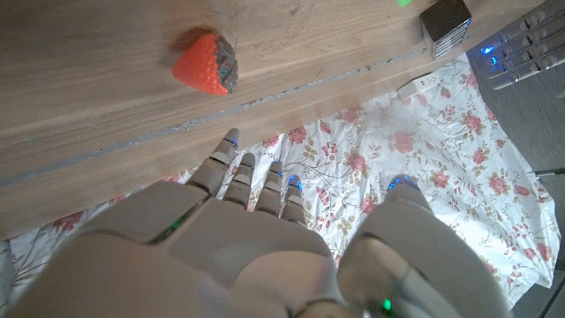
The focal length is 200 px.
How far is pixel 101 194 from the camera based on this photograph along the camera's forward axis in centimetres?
38.3

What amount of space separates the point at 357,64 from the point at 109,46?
32.7 cm

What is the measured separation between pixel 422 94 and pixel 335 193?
0.568 metres

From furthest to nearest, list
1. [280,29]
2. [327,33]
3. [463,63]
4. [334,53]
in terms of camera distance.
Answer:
[463,63] > [334,53] > [327,33] > [280,29]

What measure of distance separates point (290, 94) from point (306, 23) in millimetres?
145

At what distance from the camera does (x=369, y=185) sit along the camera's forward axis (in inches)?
24.09

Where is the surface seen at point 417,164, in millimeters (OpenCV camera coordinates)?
(436, -4, 656)

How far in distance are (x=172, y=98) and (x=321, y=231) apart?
48.2cm

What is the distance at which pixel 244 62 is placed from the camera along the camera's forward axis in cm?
20.1

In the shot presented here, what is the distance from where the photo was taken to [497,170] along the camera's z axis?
2.539ft

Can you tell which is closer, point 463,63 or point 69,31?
point 69,31

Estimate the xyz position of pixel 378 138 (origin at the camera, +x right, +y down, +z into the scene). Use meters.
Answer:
(0.305, -0.085, 0.652)

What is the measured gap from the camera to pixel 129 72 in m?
0.153

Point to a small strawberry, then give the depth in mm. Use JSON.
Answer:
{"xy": [204, 69], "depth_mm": 140}

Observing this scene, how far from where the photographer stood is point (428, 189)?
2.116 feet

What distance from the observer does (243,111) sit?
0.314 metres

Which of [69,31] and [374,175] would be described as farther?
[374,175]

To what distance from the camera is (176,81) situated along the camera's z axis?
185 millimetres
